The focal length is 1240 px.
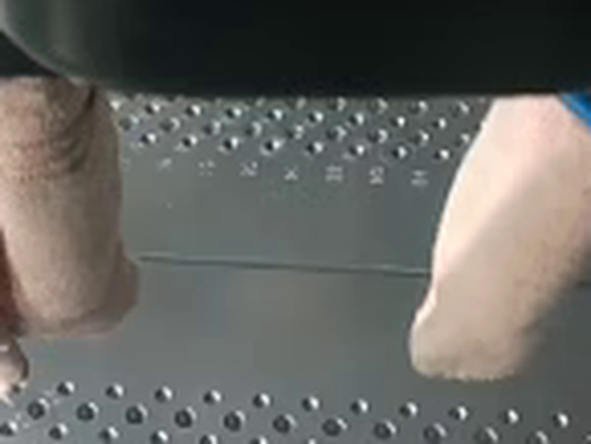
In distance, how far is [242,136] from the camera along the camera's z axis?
1.938 ft

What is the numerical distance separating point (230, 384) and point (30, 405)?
8.1 cm

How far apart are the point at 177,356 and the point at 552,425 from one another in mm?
154

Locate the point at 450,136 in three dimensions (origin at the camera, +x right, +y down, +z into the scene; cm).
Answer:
(7.4, -4.1, 59.8)

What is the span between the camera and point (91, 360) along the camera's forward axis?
0.508m

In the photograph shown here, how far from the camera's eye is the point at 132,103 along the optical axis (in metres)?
0.601

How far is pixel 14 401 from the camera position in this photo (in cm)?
49.4

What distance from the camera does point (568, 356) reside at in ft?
1.720

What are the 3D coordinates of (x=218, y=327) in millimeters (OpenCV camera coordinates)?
(-33, 45, 523)

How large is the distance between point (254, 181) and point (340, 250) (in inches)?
2.15

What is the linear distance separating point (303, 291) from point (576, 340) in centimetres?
11.6

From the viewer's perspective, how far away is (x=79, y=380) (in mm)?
502

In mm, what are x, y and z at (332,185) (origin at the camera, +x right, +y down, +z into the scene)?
(17, -17, 576)

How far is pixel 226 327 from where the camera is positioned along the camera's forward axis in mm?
523

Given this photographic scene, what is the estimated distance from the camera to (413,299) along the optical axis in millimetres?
538

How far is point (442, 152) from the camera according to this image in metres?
0.591
